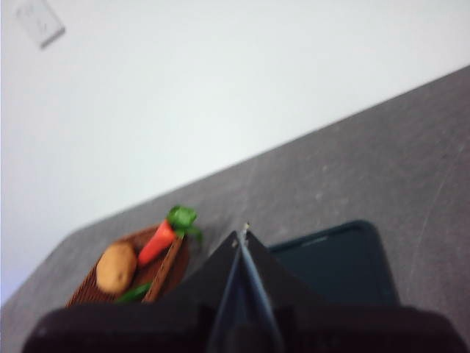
| the red-orange carrot horizontal side vs hand | Left. |
| the pepper at (134, 294) offset from the fingertips along pointing direction | 11.9 inches. |
| remaining fingertip advance to the red-orange carrot | 13.9 inches. |
| gripper-frame in-plane gripper move to the pepper at (134, 294) | Left by 6.5 inches and down by 11.4 inches. |
